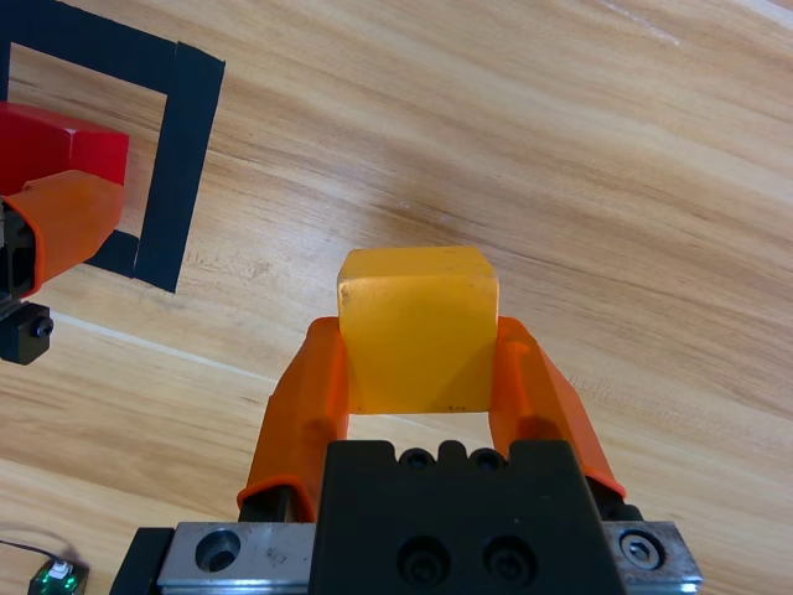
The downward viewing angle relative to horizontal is 73 degrees.
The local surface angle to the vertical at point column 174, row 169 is 89 degrees.
